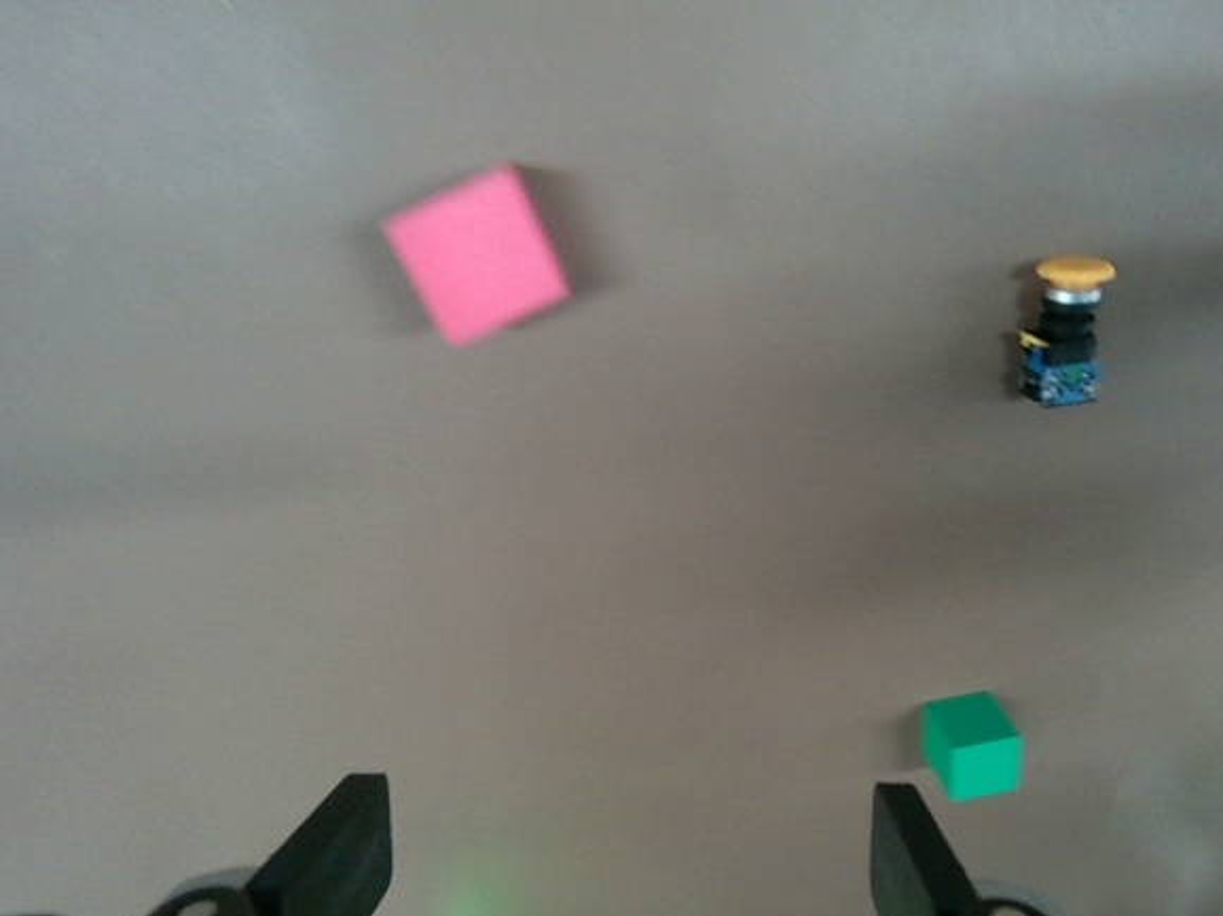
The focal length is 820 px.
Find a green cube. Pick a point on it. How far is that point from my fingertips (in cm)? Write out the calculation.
Where the fingertips would meet: pixel (632, 826), depth ≈ 16.4 cm
Green cube: pixel (970, 741), depth ≈ 55.3 cm
Forward = object depth - fingertip depth = 55.3 - 16.4 = 38.9 cm
Right of the fingertips ≈ 20.4 cm
Down from the fingertips ≈ 9.0 cm
Distance = sqrt(forward^2 + right^2 + down^2) = sqrt(38.9^2 + 20.4^2 + 9.0^2) = 44.8 cm
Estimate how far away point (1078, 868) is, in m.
0.695
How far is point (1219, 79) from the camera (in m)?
0.434
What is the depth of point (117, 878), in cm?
56.1
